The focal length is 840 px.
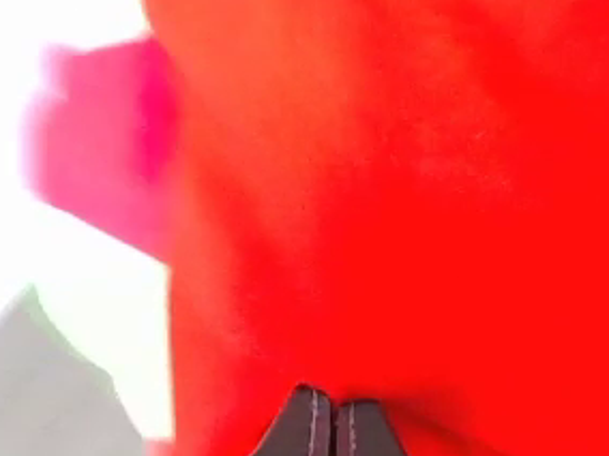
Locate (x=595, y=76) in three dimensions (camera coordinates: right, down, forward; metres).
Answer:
(0.056, -0.029, 0.161)

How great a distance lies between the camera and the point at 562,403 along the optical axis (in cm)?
15.1

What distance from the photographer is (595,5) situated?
0.533 ft

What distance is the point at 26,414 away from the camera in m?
0.494

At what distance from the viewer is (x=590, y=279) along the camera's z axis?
6.18 inches

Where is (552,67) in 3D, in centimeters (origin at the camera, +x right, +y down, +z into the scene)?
(4.7, -3.0, 16.0)

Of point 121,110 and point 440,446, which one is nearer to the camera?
point 440,446

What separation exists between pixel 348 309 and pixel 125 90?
0.218 m

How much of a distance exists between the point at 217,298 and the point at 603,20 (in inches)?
3.58

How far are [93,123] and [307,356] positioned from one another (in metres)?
0.228

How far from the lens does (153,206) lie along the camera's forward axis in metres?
0.334

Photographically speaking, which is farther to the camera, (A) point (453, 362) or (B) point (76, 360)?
(B) point (76, 360)

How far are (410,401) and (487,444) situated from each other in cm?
1.7

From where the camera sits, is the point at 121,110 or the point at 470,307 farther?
the point at 121,110

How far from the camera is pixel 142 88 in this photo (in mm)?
336

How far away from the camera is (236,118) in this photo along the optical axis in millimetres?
162

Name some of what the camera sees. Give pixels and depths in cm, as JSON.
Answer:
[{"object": "red t-shirt", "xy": [477, 163], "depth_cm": 15.6}]

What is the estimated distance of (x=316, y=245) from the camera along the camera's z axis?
0.153 meters
